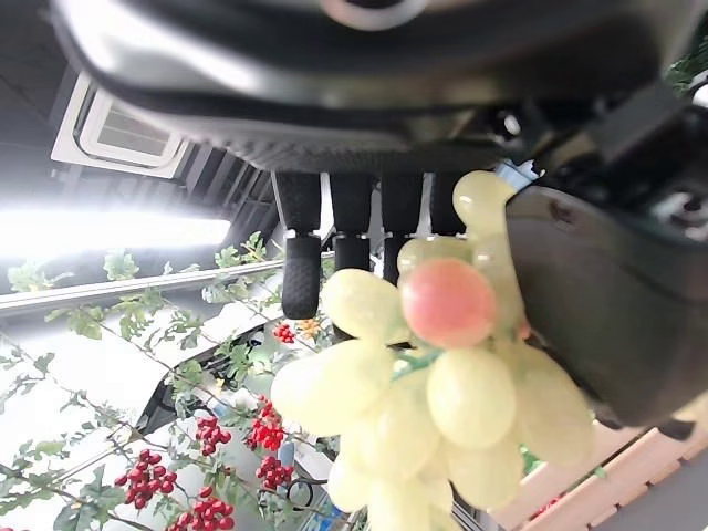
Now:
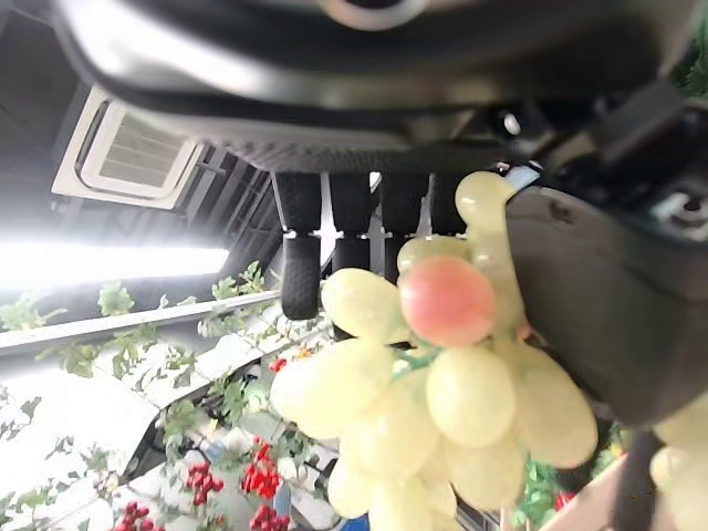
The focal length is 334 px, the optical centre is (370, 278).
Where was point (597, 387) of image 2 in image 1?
on the gripper
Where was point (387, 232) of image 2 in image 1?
on the gripper
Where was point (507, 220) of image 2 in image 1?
on the gripper
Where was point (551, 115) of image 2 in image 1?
on the gripper
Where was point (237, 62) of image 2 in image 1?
on the gripper
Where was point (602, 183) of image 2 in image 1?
on the gripper
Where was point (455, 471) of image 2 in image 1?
on the gripper
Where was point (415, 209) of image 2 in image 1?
on the gripper
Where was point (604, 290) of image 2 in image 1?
on the gripper
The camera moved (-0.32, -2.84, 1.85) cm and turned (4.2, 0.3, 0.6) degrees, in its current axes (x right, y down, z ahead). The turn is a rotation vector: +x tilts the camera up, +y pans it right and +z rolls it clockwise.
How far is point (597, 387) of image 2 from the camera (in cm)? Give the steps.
In image 1: it moves with the camera, so can't triangulate
Depth ≈ 7.1 cm
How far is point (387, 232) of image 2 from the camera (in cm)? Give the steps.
In image 1: it moves with the camera, so can't triangulate
Depth ≈ 14.4 cm
